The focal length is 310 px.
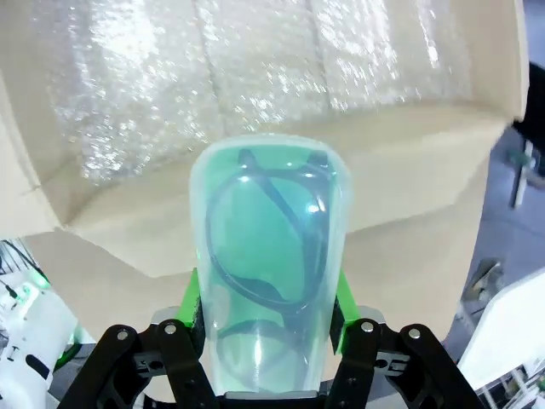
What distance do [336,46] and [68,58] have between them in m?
0.229

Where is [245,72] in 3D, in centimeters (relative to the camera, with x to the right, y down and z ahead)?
(-2.3, -11.3, 23.6)

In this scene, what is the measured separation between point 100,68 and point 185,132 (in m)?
0.097

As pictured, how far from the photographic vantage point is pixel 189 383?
0.246 ft

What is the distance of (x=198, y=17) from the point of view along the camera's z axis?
21.0 centimetres

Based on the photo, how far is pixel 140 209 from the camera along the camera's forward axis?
0.195 m

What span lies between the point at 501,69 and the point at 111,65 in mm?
320

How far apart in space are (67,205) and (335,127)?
21.9 cm

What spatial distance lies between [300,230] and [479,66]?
22.8 centimetres

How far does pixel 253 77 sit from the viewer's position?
23.8 cm

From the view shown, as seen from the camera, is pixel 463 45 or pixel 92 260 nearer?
pixel 463 45

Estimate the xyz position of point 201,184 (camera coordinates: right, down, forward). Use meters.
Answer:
(-0.026, -0.009, 0.108)

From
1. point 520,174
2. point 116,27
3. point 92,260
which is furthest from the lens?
point 520,174

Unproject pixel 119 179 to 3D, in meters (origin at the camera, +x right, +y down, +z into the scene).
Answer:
(-0.132, -0.027, 0.243)

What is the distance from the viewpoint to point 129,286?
35.0cm

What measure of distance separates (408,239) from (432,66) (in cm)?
20.8

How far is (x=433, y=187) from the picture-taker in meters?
0.256

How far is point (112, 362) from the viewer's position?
7.9cm

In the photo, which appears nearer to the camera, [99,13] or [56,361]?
[99,13]

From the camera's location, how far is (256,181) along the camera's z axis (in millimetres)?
107

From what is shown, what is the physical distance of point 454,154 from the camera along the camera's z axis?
0.691ft

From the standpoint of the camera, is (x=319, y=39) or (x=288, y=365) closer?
(x=288, y=365)

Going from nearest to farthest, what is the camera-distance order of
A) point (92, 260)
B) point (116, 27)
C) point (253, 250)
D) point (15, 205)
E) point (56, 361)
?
1. point (253, 250)
2. point (15, 205)
3. point (116, 27)
4. point (92, 260)
5. point (56, 361)
